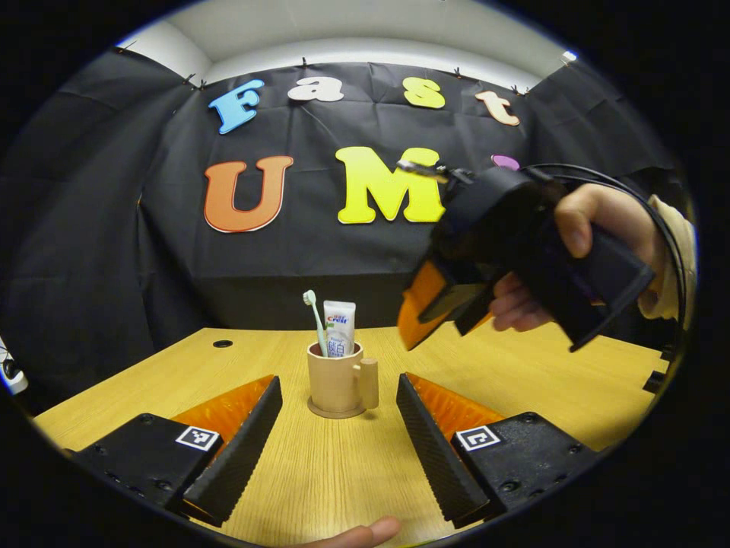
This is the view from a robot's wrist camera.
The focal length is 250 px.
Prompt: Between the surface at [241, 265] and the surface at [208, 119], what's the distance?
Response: 25.3 inches

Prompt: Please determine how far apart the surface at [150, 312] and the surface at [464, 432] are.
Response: 33.3 inches

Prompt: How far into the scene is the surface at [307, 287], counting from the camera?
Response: 25.5 inches

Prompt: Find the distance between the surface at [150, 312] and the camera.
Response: 21.0 inches

